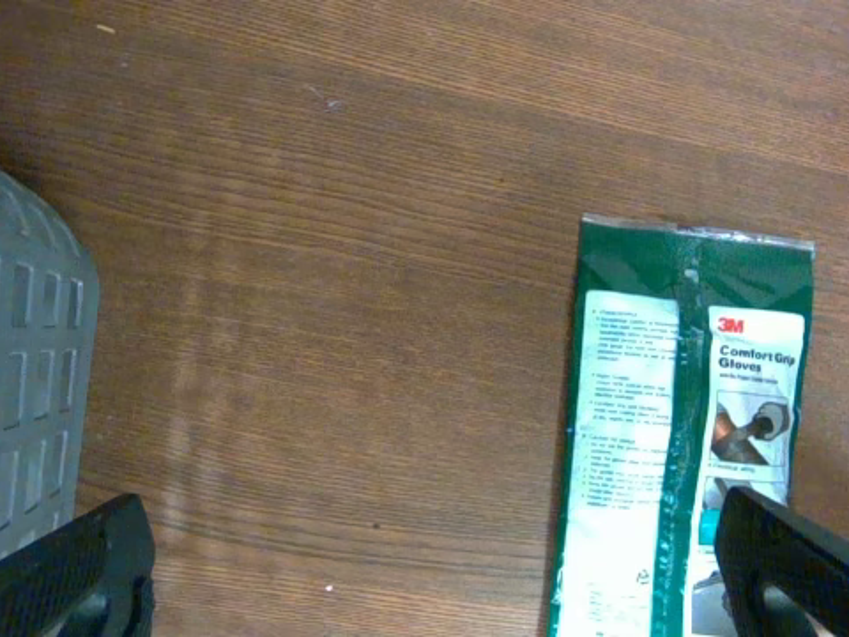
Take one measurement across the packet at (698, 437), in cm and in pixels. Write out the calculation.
Real size: about 12.9 cm
Edges: (568, 425), (793, 446)
Size in pixels = sqrt((793 - 568)^2 + (446 - 425)^2) = 226 px
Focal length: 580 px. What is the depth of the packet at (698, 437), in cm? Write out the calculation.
Distance from the camera = focal length * real size / size in pixels = 580 * 12.9 / 226 = 33.1 cm
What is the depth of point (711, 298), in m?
0.33
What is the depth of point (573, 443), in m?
0.32
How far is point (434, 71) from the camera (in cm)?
32.9
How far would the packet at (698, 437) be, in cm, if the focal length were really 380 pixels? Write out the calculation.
Distance from the camera = focal length * real size / size in pixels = 380 * 12.9 / 226 = 21.7 cm
